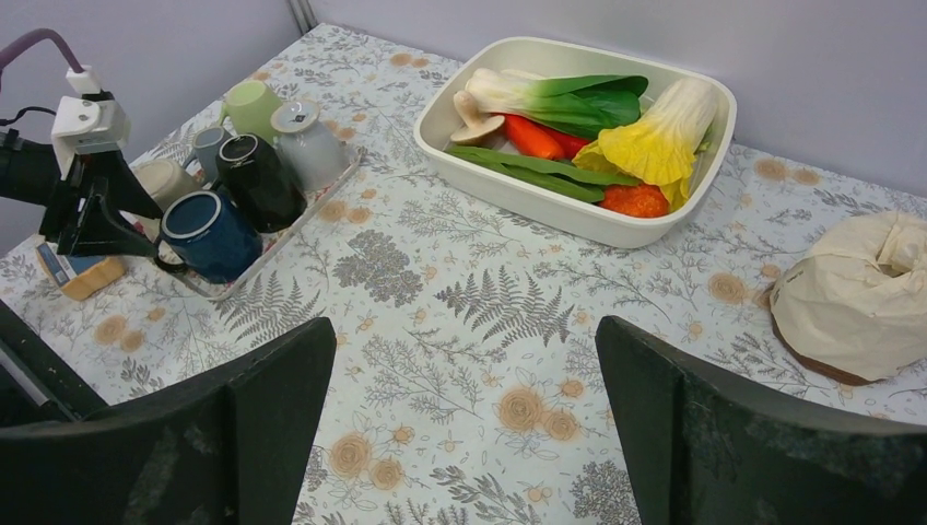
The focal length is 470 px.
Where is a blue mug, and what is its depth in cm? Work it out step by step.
Position in the image: (207, 232)
Edge pixels: (177, 200), (244, 271)
Size in the image = √((244 - 177)² + (271 - 200)²) = 98 px
True size ≈ 11.1 cm
Depth = focal length · true size / size in the image = 470 · 11.1 / 98 = 53.2 cm
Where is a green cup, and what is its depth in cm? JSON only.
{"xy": [253, 103], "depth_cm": 63.2}
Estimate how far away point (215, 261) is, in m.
0.559
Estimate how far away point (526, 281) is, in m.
0.548
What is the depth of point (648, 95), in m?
0.626
